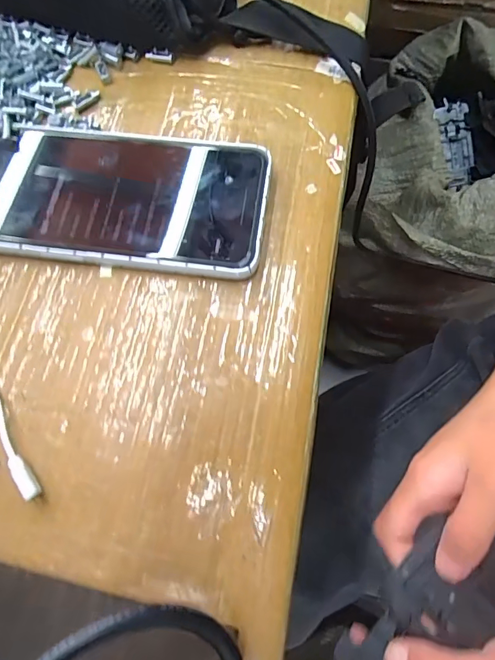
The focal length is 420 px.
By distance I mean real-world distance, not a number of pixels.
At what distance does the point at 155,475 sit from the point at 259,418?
2.06 inches

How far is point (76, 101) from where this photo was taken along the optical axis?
9.80 inches

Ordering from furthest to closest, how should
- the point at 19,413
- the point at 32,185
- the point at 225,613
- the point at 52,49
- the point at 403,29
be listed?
the point at 403,29, the point at 52,49, the point at 32,185, the point at 19,413, the point at 225,613

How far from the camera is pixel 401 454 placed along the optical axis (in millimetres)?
330

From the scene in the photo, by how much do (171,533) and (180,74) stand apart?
0.855 ft

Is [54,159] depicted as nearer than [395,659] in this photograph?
No

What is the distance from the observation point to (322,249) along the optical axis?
0.221 m

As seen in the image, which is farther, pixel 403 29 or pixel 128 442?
pixel 403 29

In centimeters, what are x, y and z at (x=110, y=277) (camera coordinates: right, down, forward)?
(-7.2, -2.8, 21.8)

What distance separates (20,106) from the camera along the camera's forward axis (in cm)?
24.3

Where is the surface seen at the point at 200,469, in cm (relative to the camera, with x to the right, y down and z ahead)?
(-2.1, 6.1, 18.9)

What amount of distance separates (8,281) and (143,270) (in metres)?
0.074

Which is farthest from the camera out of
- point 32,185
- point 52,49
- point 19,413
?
point 52,49

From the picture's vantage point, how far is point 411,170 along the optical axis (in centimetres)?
59.3

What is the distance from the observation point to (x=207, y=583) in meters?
0.177

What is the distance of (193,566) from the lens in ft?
0.587

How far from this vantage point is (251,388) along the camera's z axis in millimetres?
200

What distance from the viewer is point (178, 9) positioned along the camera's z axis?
236 mm

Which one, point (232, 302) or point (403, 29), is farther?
point (403, 29)

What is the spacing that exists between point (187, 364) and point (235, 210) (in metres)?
0.083

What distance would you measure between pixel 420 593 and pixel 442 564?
0.060 ft

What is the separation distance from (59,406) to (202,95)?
19.9cm

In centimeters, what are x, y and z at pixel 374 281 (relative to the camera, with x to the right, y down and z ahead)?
(18.6, -7.2, 61.0)
